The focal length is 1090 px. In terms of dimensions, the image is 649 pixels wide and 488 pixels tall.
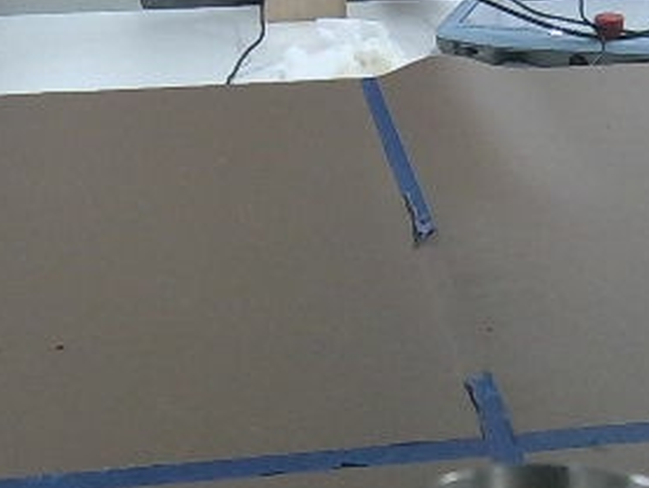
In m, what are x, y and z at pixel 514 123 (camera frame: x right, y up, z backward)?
(0.106, 0.067, -0.606)

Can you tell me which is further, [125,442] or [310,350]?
[310,350]

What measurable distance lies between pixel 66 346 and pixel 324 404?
10.4 cm

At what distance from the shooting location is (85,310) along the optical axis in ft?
1.395

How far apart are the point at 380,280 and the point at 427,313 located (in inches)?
1.31

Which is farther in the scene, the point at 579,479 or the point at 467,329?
the point at 467,329

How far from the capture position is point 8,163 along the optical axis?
0.580m

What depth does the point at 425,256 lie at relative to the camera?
45.5cm

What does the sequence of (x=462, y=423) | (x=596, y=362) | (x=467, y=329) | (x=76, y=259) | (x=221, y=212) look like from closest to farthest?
(x=462, y=423) < (x=596, y=362) < (x=467, y=329) < (x=76, y=259) < (x=221, y=212)

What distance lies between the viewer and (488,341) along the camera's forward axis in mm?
389

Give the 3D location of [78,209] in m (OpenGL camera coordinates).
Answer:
(-0.113, 0.015, -0.517)

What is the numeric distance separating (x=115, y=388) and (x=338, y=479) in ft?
0.308

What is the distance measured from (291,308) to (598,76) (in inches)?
13.43

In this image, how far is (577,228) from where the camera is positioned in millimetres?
475

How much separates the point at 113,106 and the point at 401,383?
35.6 centimetres

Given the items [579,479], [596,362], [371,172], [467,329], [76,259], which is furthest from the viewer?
[371,172]

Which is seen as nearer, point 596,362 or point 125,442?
point 125,442

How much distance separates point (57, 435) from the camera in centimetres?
34.9

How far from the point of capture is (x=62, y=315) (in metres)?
0.422

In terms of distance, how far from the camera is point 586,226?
474 millimetres

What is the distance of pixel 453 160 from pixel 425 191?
1.76 inches

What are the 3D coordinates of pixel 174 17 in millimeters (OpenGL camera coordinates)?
(-174, 263, -1312)

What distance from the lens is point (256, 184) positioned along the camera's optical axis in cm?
53.8
